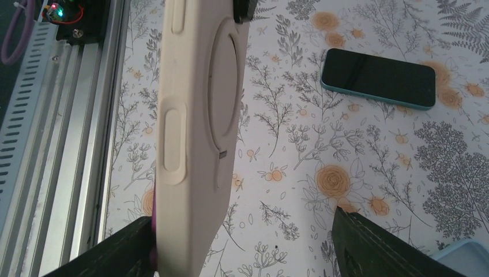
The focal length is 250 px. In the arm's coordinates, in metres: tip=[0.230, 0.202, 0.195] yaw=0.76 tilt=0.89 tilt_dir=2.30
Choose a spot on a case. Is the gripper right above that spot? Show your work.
Case: pixel (196, 115)
Spot straight below the gripper: (247, 247)
Gap right in the image ≈ -0.018 m
Gap up in the image ≈ 0.029 m
Image right, in the arm's axes = (cos(yaw), sin(yaw)) = (cos(0.76), sin(0.76)) = (0.725, 0.689)
Image up, in the arm's axes = (-sin(yaw), cos(yaw)) = (-0.689, 0.725)
Move = gap right × image right + gap up × image up = -0.018 × (0.725, 0.689) + 0.029 × (-0.689, 0.725) = (-0.033, 0.009) m
Target = tip + move = (0.230, 0.202) + (-0.033, 0.009) = (0.197, 0.211) m
Distance to move = √((-0.033)² + 0.009²) = 0.034 m
Lined up (within 0.02 m)? 0.034 ≥ 0.02, so no
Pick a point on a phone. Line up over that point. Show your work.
Phone: pixel (177, 225)
Spot straight below the gripper: (247, 247)
Gap right in the image ≈ -0.023 m
Gap up in the image ≈ -0.001 m
Image right, in the arm's axes = (cos(yaw), sin(yaw)) = (cos(0.76), sin(0.76)) = (0.725, 0.689)
Image up, in the arm's axes = (-sin(yaw), cos(yaw)) = (-0.689, 0.725)
Move = gap right × image right + gap up × image up = -0.023 × (0.725, 0.689) + (-0.001) × (-0.689, 0.725) = (-0.016, -0.017) m
Target = tip + move = (0.230, 0.202) + (-0.016, -0.017) = (0.214, 0.185) m
Distance to move = √((-0.016)² + (-0.017)²) = 0.023 m
Lined up to begin with (within 0.02 m)? 0.023 ≥ 0.02, so no
